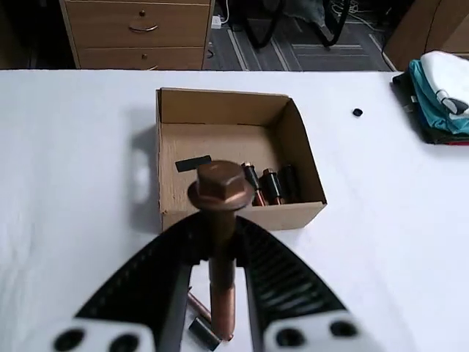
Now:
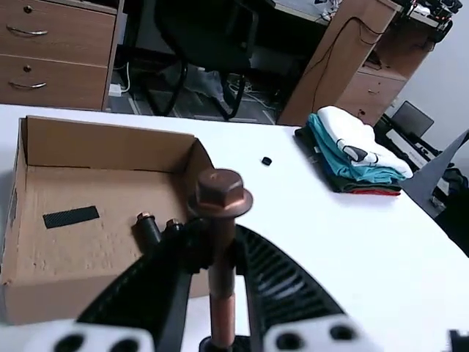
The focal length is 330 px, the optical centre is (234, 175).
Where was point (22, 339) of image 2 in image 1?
hidden
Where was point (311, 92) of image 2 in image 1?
[429, 10]
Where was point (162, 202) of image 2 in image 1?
[260, 152]
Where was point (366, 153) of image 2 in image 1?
[466, 106]
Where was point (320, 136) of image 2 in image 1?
[419, 85]
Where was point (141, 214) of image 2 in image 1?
[244, 164]
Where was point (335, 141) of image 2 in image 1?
[435, 91]
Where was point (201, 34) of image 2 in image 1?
out of view
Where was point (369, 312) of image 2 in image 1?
[437, 259]
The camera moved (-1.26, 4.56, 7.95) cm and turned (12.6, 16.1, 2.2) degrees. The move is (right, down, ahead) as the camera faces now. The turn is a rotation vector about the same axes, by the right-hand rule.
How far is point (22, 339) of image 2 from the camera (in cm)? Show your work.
Match in image 1: hidden, so can't triangulate
Depth by eye ≈ 25.9 cm
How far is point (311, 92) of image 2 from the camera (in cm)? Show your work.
Match in image 1: (429, 10)
Lens distortion: small
Without the rotation = (429, 10) rotated by (-12.6, -16.1, -2.2) degrees = (306, 101)
Parallax in y = 101 - 92 = 9 px, too small to triangulate
Depth by eye ≈ 215.6 cm
